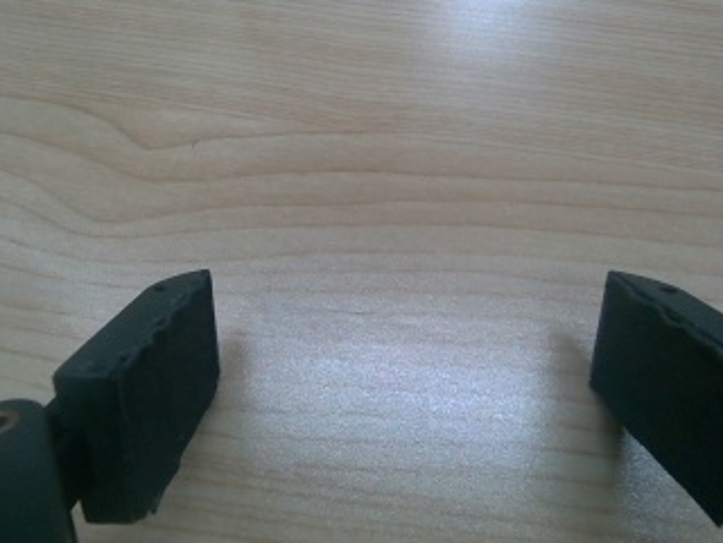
**Quick one: depth of the spot at pixel (30, 254)?
A. 0.171 m B. 0.120 m C. 0.243 m**
B.

**Distance to the spot at pixel (344, 179) exceeds distance to the spot at pixel (168, 467) by how much?
A. 0.058 m B. 0.081 m**
A.

**For this image, is the spot at pixel (23, 483) less than 0.093 m away from the camera?
A. Yes B. No**
A.

**What's the as-the-crow-flies distance from the spot at pixel (179, 220) to the spot at pixel (23, 483)?
A. 0.083 m B. 0.134 m**
A.

**Along the viewing direction, how far away is the spot at pixel (620, 84)?
A. 0.078 m B. 0.149 m**
B.

